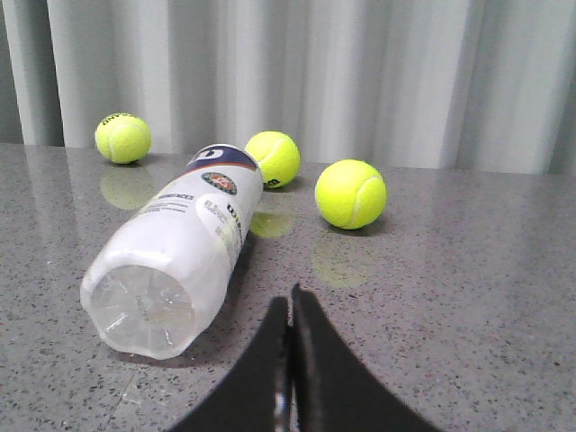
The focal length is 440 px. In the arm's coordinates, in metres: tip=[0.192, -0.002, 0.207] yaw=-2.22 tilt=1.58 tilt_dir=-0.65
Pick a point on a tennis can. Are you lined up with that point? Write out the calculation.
Tennis can: pixel (175, 261)
Spot straight below the gripper: below the image
Offset right in the image ≈ -0.058 m
Offset up in the image ≈ 0.103 m
Image right, in the arm's axes = (cos(yaw), sin(yaw)) = (cos(-2.22), sin(-2.22)) = (-0.605, -0.797)
Image up, in the arm's axes = (-sin(yaw), cos(yaw)) = (0.797, -0.605)
Move = offset right · image right + offset up · image up = -0.058 · (-0.605, -0.797) + 0.103 · (0.797, -0.605) = (0.117, -0.016) m
New position = tip + move = (0.192, -0.002) + (0.117, -0.016) = (0.309, -0.018) m
Length of the move = √(0.117² + (-0.016)²) = 0.118 m
Lined up (within 0.02 m)? 0.118 ≥ 0.02, so no
